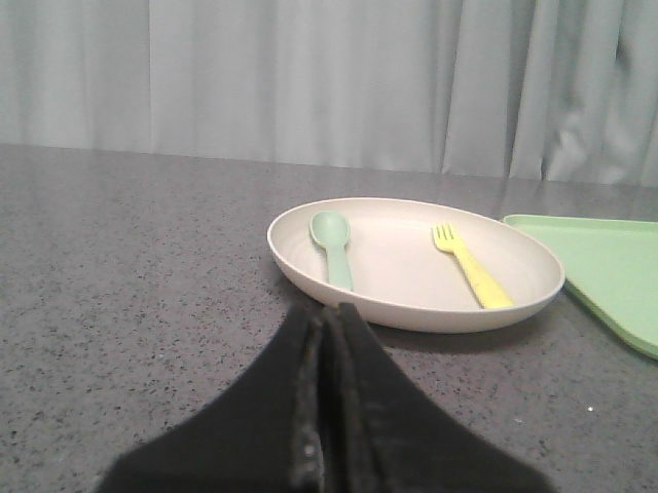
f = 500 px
depth reading for the plate at pixel (x=406, y=262): 16.7 in
range delta pixel (x=634, y=84) minus the fork at pixel (x=472, y=265): 14.2 in
depth of pixel (x=583, y=226): 21.8 in
farther object (pixel (x=20, y=55) | the spoon at pixel (x=334, y=248)): Pixel (x=20, y=55)
pixel (x=491, y=25) rearward offset from pixel (x=625, y=405): 17.5 in
larger camera distance pixel (x=342, y=388) or pixel (x=81, y=77): Pixel (x=81, y=77)
3D distance between the fork at pixel (x=472, y=265) and pixel (x=583, y=226): 8.8 in
